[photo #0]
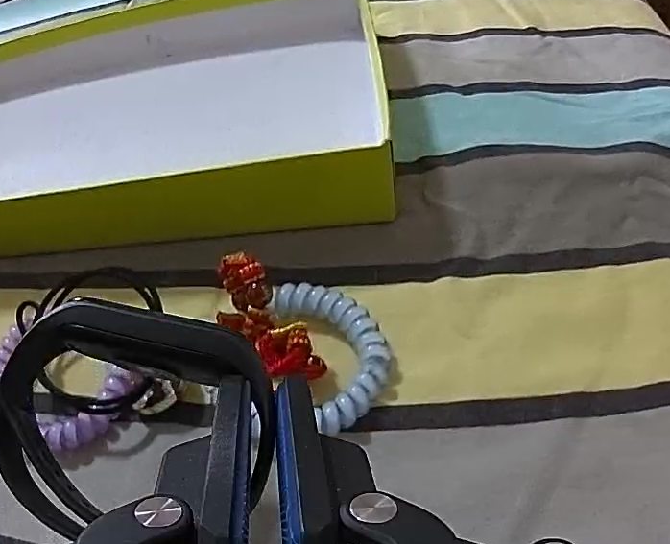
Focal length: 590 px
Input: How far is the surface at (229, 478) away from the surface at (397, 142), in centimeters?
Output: 17.8 cm.
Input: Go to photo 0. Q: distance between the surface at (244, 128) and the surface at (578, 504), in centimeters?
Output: 19.7 cm.
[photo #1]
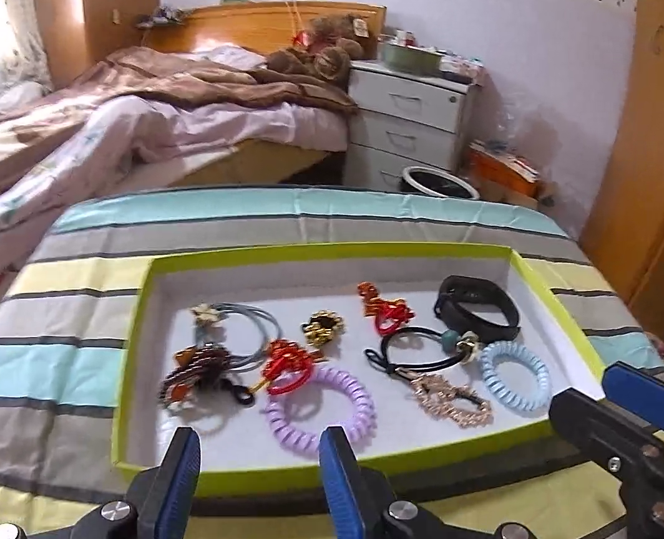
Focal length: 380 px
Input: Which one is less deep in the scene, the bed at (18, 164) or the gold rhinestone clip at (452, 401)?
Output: The gold rhinestone clip.
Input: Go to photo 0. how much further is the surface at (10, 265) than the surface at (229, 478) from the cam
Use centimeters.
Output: 13.2 cm.
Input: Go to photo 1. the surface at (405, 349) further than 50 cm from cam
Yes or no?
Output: No.
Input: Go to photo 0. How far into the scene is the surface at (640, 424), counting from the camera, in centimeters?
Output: 14.7 cm.
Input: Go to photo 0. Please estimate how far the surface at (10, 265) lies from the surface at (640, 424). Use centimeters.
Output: 23.3 cm.
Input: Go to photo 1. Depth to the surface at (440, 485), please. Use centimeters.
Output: 16.3 cm.
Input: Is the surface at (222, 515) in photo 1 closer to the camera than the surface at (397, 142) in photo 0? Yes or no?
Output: Yes.
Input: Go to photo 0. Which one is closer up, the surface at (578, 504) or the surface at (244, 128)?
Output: The surface at (578, 504).
